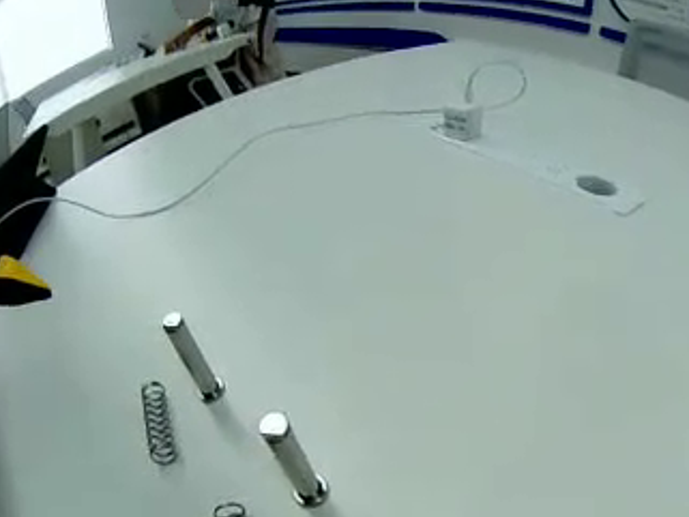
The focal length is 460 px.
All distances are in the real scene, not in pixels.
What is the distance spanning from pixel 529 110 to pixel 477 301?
420mm

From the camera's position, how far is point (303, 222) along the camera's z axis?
38.7 centimetres

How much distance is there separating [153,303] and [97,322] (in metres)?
0.056

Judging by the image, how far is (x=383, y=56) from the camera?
0.961m

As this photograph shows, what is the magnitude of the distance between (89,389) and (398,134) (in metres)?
0.418

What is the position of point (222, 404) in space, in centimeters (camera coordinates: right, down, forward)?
(-7.3, 7.8, 24.4)

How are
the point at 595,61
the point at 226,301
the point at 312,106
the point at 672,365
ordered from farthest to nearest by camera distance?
the point at 595,61, the point at 312,106, the point at 226,301, the point at 672,365

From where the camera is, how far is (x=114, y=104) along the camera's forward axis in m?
1.841

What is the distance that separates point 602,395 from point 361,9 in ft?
11.678

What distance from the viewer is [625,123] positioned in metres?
0.542

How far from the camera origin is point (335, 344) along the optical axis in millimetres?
266

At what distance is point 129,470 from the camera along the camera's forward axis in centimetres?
21.8

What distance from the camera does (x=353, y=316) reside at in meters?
0.283

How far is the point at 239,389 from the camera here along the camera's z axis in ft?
0.824

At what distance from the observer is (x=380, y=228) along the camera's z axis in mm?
359

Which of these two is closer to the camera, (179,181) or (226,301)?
(226,301)

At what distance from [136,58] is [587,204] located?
3329mm

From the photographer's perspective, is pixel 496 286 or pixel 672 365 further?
pixel 496 286

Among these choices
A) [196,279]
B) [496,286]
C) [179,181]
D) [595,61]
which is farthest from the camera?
[595,61]

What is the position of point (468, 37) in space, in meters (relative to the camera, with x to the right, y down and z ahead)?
(0.648, -1.387, 2.476)

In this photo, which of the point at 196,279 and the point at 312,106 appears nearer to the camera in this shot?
the point at 196,279

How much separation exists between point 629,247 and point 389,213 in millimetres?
197

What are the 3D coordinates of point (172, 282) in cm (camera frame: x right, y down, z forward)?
(-14.1, 1.2, 35.4)
